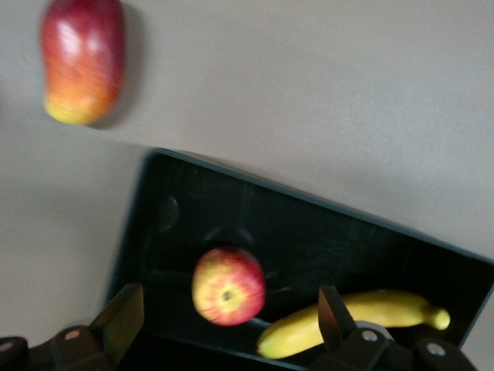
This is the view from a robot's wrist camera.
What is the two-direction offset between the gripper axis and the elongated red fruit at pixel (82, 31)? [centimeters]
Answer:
left: 12.2 centimeters, up: 18.0 centimeters
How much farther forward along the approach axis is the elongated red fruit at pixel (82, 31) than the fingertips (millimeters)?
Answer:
~87 millimeters
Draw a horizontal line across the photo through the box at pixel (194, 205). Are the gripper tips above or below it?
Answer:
below
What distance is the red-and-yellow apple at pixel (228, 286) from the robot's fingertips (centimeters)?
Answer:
~11.9 centimeters
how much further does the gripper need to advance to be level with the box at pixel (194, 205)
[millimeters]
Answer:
~166 millimeters
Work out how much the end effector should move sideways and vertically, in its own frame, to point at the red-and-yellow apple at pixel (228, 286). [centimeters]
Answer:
left: 0.9 centimeters, down: 3.9 centimeters
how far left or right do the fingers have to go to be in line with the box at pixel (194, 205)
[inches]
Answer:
left: 2.0 inches
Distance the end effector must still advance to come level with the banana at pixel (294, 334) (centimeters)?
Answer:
~14.7 centimeters
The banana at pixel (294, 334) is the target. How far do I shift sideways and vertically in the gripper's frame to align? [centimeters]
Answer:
right: 5.8 centimeters, down: 10.7 centimeters
